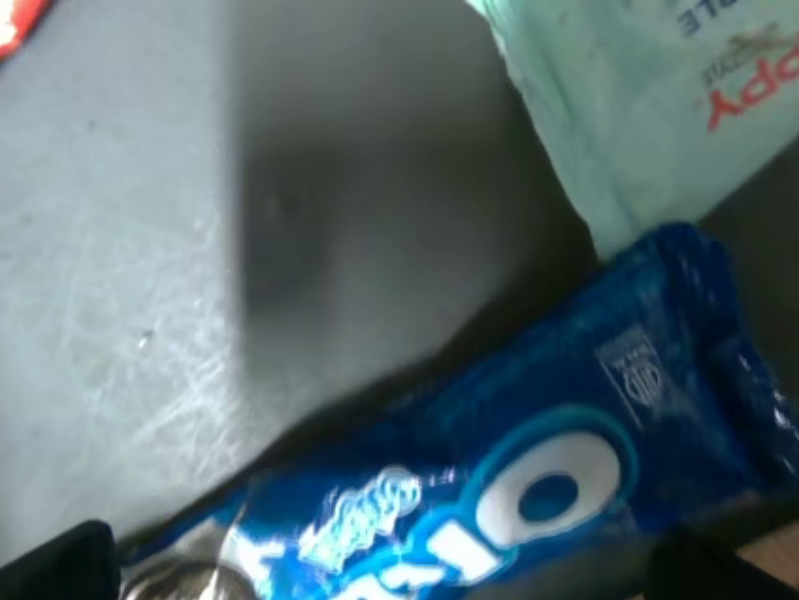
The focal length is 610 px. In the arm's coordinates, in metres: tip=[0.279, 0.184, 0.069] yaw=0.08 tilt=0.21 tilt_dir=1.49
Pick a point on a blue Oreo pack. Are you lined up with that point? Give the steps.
Blue Oreo pack: at (615, 427)
Spot straight below the gripper: (370, 502)
Gap right in the image ~ 0.043 m
Gap up in the image ~ 0.015 m
Image right, in the arm's axes = (cos(yaw), sin(yaw)) = (cos(0.08), sin(0.08)) = (0.997, 0.080)
Image up, in the arm's axes = (-sin(yaw), cos(yaw)) = (-0.080, 0.997)
Move = gap right * image right + gap up * image up = 0.043 * (0.997, 0.080) + 0.015 * (-0.080, 0.997) = (0.042, 0.018) m
Goal = tip + move = (0.279, 0.184) + (0.042, 0.018) = (0.321, 0.202) m
Length of the move = sqrt(0.042**2 + 0.018**2) = 0.046 m
Lined up (within 0.02 m)? 0.046 >= 0.02, so no
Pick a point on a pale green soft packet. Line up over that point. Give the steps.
Pale green soft packet: at (607, 59)
Spot straight below the gripper: (370, 502)
Gap right in the image ~ 0.042 m
Gap up in the image ~ 0.078 m
Image right, in the arm's axes = (cos(yaw), sin(yaw)) = (cos(0.08), sin(0.08)) = (0.997, 0.080)
Image up, in the arm's axes = (-sin(yaw), cos(yaw)) = (-0.080, 0.997)
Move = gap right * image right + gap up * image up = 0.042 * (0.997, 0.080) + 0.078 * (-0.080, 0.997) = (0.036, 0.081) m
Goal = tip + move = (0.279, 0.184) + (0.036, 0.081) = (0.315, 0.265) m
Length of the move = sqrt(0.036**2 + 0.081**2) = 0.089 m
Lined up to begin with (within 0.02 m)? 0.089 >= 0.02, so no
